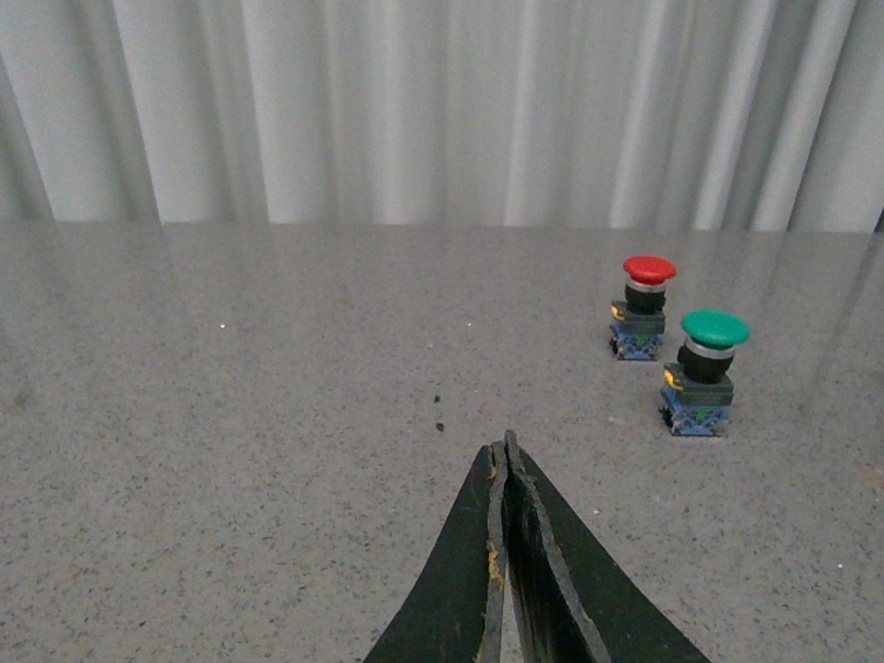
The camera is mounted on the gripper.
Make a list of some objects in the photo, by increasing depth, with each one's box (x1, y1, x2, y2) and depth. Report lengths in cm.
1. green button: [681, 309, 750, 349]; 32.1 cm
2. red button: [623, 256, 677, 286]; 40.0 cm

